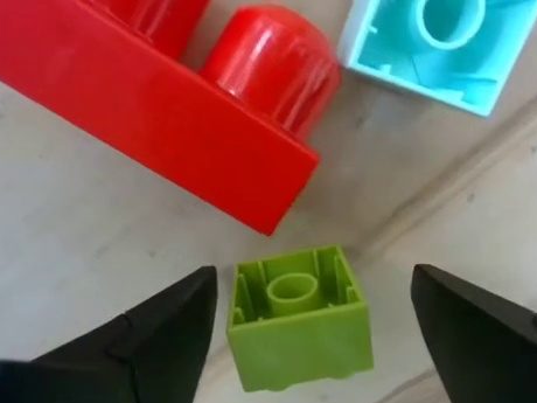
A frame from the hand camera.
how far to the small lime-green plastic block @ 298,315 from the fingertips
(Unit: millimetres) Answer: 24
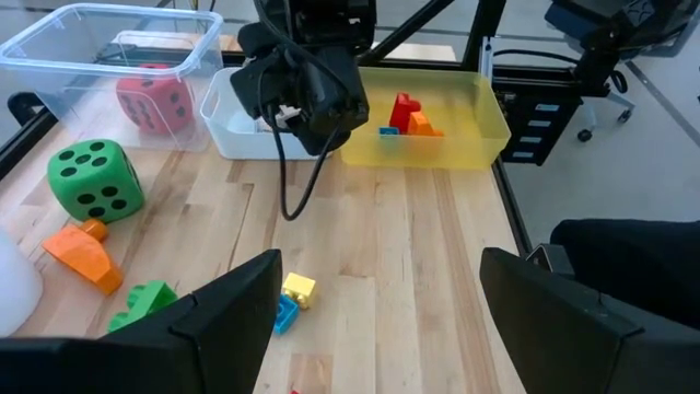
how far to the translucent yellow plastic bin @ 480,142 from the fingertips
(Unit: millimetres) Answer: 447
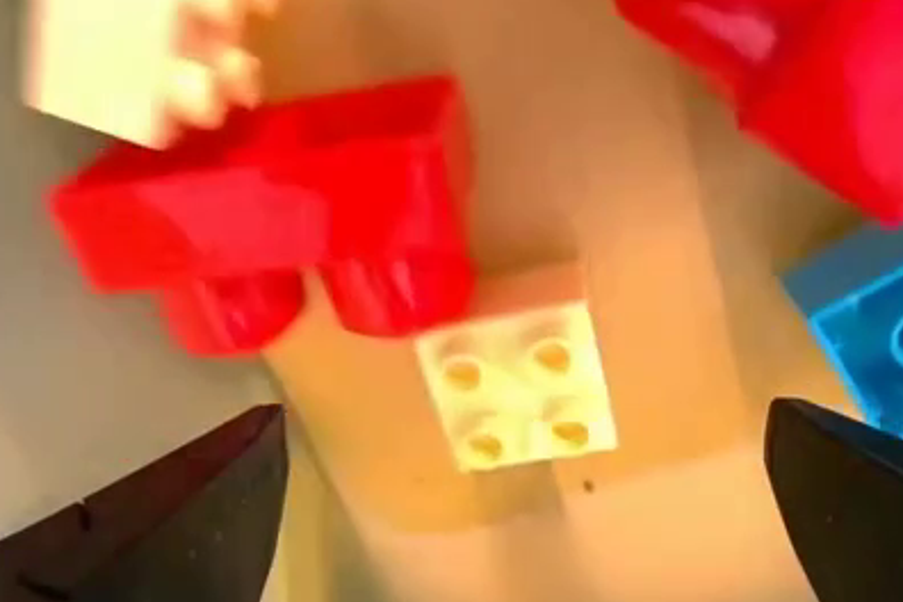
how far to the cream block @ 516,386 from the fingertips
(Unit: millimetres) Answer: 31
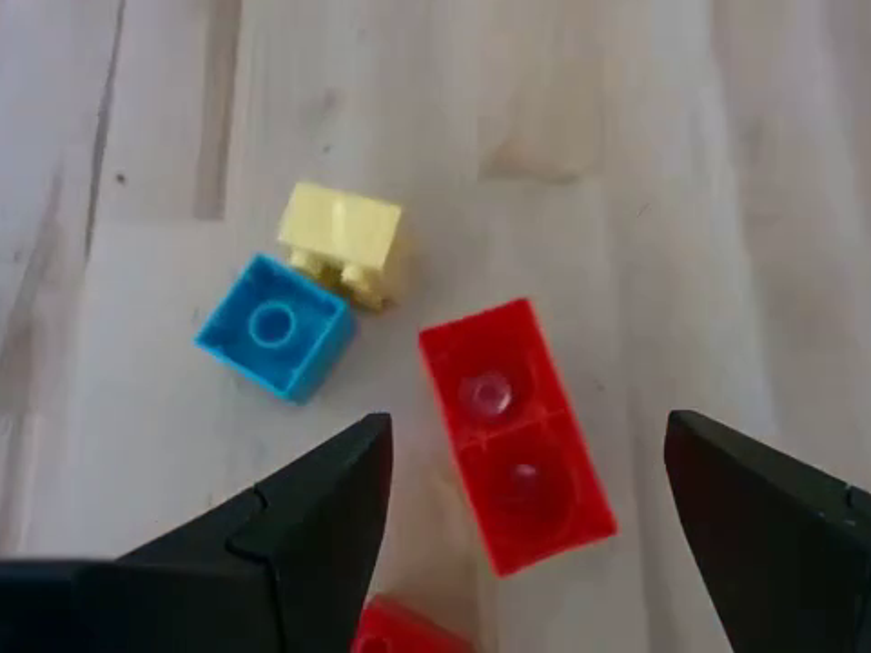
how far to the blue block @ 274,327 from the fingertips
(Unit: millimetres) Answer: 94
